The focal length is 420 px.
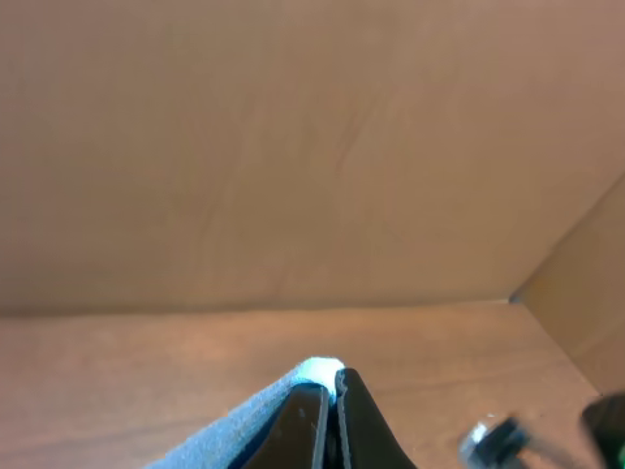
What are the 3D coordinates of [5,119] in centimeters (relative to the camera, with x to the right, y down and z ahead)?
(-26.3, -9.9, 37.4)

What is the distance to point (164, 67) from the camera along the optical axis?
0.387 metres

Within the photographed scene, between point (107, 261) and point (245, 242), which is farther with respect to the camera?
point (245, 242)

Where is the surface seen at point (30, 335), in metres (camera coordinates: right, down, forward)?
(-0.338, 0.121, 0.521)

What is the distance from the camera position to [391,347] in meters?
0.737

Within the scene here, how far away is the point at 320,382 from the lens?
83mm

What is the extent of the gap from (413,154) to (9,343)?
54.8 centimetres

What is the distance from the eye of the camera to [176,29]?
1.204 feet

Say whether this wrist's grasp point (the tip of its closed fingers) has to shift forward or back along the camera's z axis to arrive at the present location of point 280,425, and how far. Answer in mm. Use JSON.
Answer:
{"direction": "back", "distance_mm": 29}

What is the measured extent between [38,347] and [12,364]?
0.030m

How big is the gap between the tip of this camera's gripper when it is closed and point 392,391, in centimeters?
61.6

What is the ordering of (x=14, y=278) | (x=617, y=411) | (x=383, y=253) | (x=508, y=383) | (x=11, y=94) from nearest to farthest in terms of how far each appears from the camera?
1. (x=617, y=411)
2. (x=11, y=94)
3. (x=14, y=278)
4. (x=383, y=253)
5. (x=508, y=383)

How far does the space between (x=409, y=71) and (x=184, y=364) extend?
1.522 ft

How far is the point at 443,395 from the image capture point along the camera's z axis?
0.695 m

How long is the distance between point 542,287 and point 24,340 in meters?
1.034

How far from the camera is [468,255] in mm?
815

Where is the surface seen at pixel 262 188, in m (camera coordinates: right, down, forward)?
(-0.061, -0.057, 0.524)

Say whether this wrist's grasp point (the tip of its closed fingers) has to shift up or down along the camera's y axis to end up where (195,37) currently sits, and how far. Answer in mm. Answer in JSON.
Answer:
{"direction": "up", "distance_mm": 208}

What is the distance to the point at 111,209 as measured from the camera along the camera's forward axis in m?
0.471

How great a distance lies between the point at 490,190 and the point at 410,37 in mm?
342

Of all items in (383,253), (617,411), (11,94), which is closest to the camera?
(617,411)

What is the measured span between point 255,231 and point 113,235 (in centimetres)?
17.0

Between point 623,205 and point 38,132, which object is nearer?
point 38,132

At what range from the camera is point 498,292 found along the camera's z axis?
975mm

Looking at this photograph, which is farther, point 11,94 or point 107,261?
point 107,261

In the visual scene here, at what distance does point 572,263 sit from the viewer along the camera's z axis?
3.102 feet

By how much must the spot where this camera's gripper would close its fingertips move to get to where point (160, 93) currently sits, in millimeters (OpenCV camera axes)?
(-145, -166, 306)
